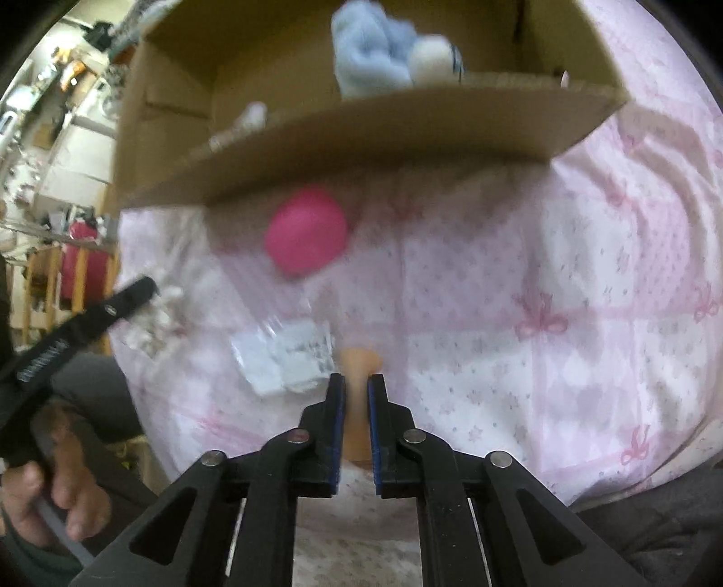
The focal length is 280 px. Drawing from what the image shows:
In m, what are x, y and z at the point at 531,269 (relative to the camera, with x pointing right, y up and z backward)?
(0.078, 0.020, -0.108)

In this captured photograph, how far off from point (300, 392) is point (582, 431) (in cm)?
13.8

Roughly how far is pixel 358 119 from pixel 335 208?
0.056m

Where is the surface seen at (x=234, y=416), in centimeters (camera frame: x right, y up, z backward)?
(-8.2, -6.7, -16.0)

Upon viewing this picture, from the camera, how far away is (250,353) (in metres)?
0.145

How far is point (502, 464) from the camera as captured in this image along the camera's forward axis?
6.3cm

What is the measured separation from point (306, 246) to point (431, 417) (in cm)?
10.1

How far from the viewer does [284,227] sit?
127 mm

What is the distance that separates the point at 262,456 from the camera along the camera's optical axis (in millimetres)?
68

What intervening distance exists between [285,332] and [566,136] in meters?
0.169

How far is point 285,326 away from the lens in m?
0.152

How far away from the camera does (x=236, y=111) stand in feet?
0.601

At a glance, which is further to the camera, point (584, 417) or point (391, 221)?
point (391, 221)

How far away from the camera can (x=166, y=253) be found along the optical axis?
0.717ft

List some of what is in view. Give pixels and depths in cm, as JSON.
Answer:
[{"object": "cardboard box", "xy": [362, 140], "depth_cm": 10.6}]

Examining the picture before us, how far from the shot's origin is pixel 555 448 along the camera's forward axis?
0.084 m

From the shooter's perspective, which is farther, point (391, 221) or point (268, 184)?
point (268, 184)
